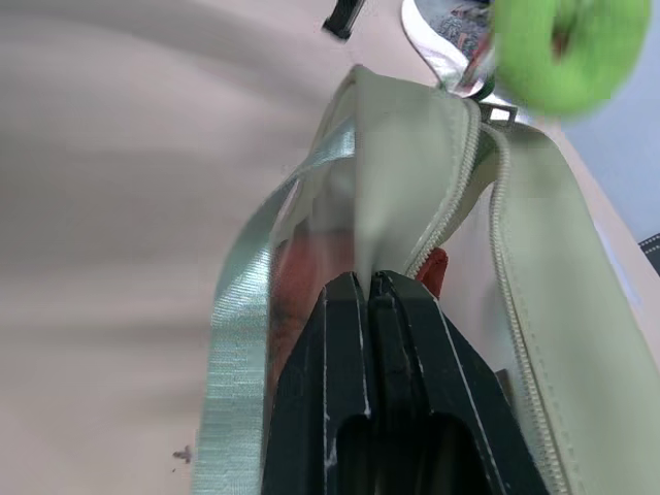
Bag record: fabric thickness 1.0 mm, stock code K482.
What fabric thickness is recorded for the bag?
1.0 mm
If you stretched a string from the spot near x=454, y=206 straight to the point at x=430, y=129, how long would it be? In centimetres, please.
2.5cm
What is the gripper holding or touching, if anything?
The edge of the pale green bag
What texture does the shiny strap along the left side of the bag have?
It has a woven, ribbed texture with fine lines running across it.
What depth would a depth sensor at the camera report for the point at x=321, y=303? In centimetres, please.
7.6cm
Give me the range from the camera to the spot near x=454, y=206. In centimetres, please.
10.5cm
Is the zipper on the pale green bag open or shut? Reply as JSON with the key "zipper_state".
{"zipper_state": "open"}
